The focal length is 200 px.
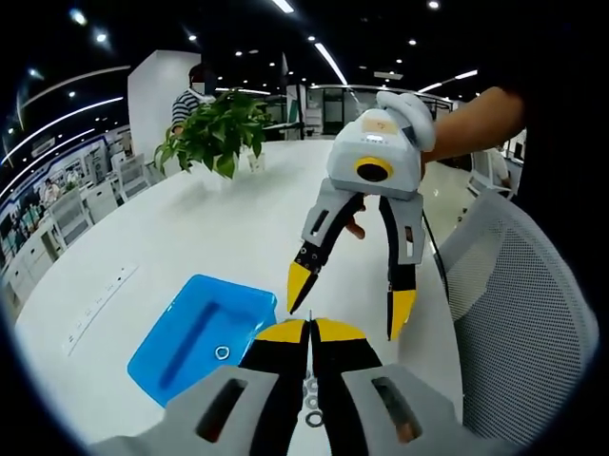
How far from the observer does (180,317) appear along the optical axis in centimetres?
19.2

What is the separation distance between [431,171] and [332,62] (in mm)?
3480

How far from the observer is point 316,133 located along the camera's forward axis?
18.639 ft

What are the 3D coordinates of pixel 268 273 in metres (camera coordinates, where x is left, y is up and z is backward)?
(0.064, -0.069, -0.309)

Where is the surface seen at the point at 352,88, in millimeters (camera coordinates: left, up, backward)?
(-1313, 4249, -4899)

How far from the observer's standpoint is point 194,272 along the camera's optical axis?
30.7 centimetres

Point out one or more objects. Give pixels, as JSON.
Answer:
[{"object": "mesh office chair", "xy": [532, 304]}]

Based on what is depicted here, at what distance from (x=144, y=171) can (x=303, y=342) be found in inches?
116.82

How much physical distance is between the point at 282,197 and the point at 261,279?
12.41 inches

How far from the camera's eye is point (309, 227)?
18.6cm

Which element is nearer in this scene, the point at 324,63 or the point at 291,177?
the point at 291,177

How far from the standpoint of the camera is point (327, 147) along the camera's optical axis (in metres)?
1.26

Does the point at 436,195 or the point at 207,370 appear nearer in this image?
the point at 207,370

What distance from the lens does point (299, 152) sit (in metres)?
1.13

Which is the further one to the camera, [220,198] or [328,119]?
[328,119]

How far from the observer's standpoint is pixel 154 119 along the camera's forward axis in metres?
2.08

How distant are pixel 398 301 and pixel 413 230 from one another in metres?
0.06

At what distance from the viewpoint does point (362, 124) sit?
0.405ft
